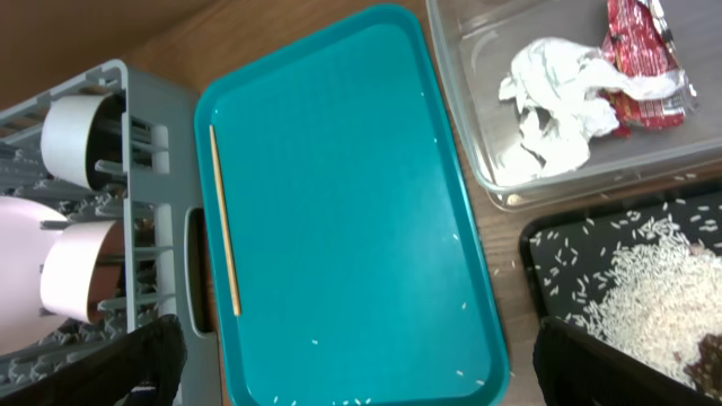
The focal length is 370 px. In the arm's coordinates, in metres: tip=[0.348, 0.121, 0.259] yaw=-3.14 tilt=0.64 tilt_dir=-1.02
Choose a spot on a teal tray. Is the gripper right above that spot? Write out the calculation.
Teal tray: at (364, 326)
Spot straight below the gripper: (460, 267)
Offset right in the picture ≈ -0.095 m
Offset up in the picture ≈ -0.063 m
Picture right, in the arm's axes = (cos(yaw), sin(yaw)) = (cos(-3.14), sin(-3.14)) = (-1.000, -0.002)
Picture up, in the arm's axes = (-sin(yaw), cos(yaw)) = (0.002, -1.000)
Move = offset right × picture right + offset up × picture up = -0.095 × (-1.000, -0.002) + (-0.063) × (0.002, -1.000) = (0.095, 0.063) m
New position = tip + move = (0.348, 0.121) + (0.095, 0.063) = (0.443, 0.184) m
Distance to move = √(0.095² + 0.063²) = 0.114 m
Lined up (within 0.02 m)? 0.114 ≥ 0.02, so no
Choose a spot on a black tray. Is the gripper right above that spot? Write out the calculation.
Black tray: at (701, 195)
Spot straight below the gripper: (460, 267)
Offset right in the picture ≈ 0.180 m
Offset up in the picture ≈ 0.061 m
Picture right, in the arm's axes = (cos(yaw), sin(yaw)) = (cos(-3.14), sin(-3.14)) = (-1.000, -0.002)
Picture up, in the arm's axes = (-sin(yaw), cos(yaw)) = (0.002, -1.000)
Move = offset right × picture right + offset up × picture up = 0.180 × (-1.000, -0.002) + 0.061 × (0.002, -1.000) = (-0.180, -0.061) m
New position = tip + move = (0.348, 0.121) + (-0.180, -0.061) = (0.168, 0.060) m
Distance to move = √((-0.180)² + (-0.061)²) = 0.190 m
Lined up (within 0.02 m)? 0.190 ≥ 0.02, so no
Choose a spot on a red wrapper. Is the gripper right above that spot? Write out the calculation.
Red wrapper: at (633, 46)
Spot straight below the gripper: (460, 267)
Offset right in the picture ≈ 0.135 m
Offset up in the picture ≈ 0.174 m
Picture right, in the arm's axes = (cos(yaw), sin(yaw)) = (cos(-3.14), sin(-3.14)) = (-1.000, -0.002)
Picture up, in the arm's axes = (-sin(yaw), cos(yaw)) = (0.002, -1.000)
Move = offset right × picture right + offset up × picture up = 0.135 × (-1.000, -0.002) + 0.174 × (0.002, -1.000) = (-0.135, -0.174) m
New position = tip + move = (0.348, 0.121) + (-0.135, -0.174) = (0.213, -0.053) m
Distance to move = √((-0.135)² + (-0.174)²) = 0.220 m
Lined up (within 0.02 m)? 0.220 ≥ 0.02, so no
